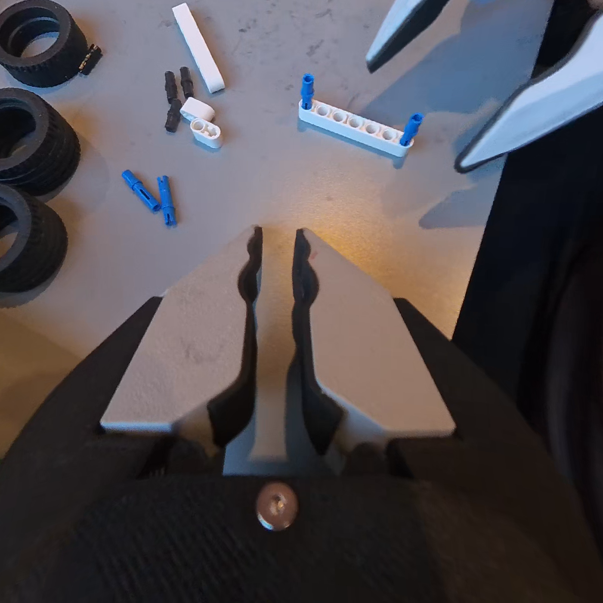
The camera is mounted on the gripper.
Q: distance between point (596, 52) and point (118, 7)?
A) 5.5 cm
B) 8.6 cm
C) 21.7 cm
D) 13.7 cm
C) 21.7 cm
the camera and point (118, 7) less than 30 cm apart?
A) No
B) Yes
B) Yes
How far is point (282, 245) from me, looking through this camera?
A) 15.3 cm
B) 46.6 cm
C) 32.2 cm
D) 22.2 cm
A) 15.3 cm
